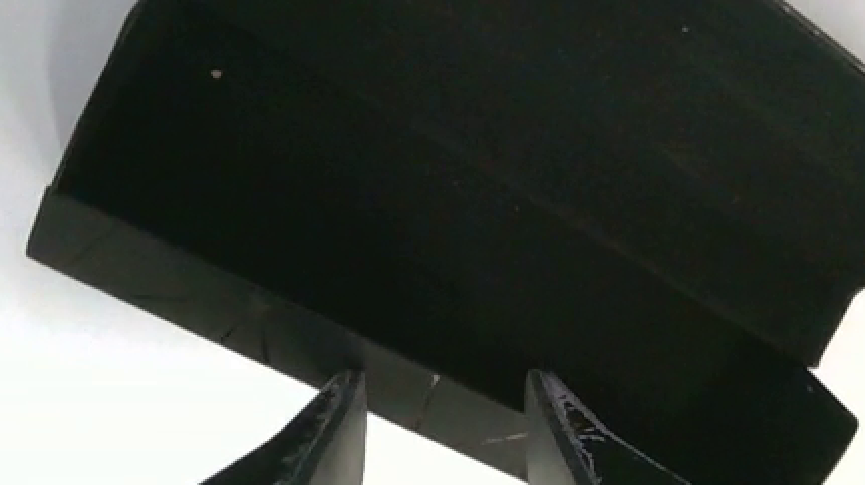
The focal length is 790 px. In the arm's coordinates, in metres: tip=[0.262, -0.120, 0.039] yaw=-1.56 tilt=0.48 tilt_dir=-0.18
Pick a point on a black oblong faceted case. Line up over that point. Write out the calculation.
Black oblong faceted case: at (452, 127)
Spot straight below the gripper: (433, 322)
Gap right in the picture ≈ 0.004 m
Gap up in the picture ≈ 0.041 m
Picture right, in the arm's axes = (cos(yaw), sin(yaw)) = (cos(-1.56), sin(-1.56)) = (0.011, -1.000)
Picture up, in the arm's axes = (-sin(yaw), cos(yaw)) = (1.000, 0.011)
Move = gap right · picture right + gap up · picture up = 0.004 · (0.011, -1.000) + 0.041 · (1.000, 0.011) = (0.041, -0.004) m
New position = tip + move = (0.262, -0.120) + (0.041, -0.004) = (0.303, -0.124) m
Length of the move = √(0.041² + (-0.004)²) = 0.041 m
Lined up before the move (within 0.02 m)? 0.041 ≥ 0.02, so no
